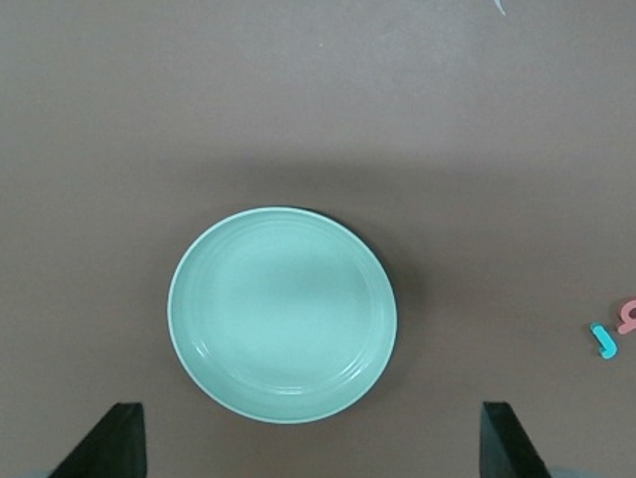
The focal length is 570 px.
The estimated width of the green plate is 7.7 inches.
